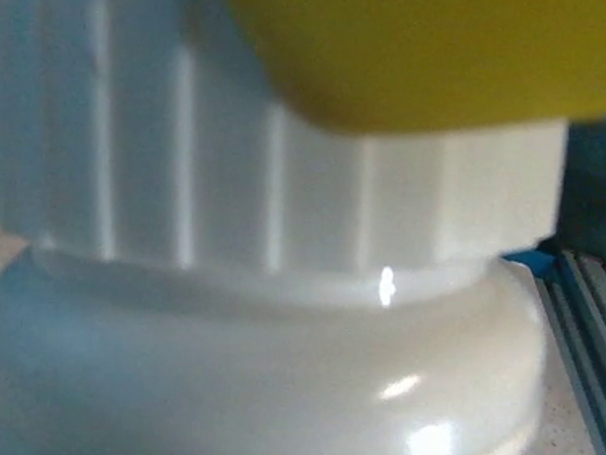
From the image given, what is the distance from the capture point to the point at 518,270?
610 mm

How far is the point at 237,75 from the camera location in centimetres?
4.3

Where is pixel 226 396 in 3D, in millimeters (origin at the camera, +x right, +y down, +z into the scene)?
(-6, 12, 45)

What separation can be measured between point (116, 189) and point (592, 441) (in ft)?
1.58

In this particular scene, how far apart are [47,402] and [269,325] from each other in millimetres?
18

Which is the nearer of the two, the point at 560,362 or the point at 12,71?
the point at 12,71

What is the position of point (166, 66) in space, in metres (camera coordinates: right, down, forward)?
(-0.010, -0.011, 0.043)

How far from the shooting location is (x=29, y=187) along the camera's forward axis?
0.05 meters

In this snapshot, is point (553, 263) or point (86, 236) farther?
point (553, 263)

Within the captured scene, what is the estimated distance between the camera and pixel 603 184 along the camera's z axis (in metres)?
0.64

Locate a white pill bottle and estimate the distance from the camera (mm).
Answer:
[257,433], 44 mm

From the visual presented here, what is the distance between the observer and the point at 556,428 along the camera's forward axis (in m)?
0.43

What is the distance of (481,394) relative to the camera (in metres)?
0.05

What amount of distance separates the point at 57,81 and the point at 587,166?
655 millimetres

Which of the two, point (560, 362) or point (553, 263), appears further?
point (553, 263)

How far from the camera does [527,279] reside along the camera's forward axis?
0.60 meters

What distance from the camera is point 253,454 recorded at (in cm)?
4.4

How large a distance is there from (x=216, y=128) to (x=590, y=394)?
20.85 inches
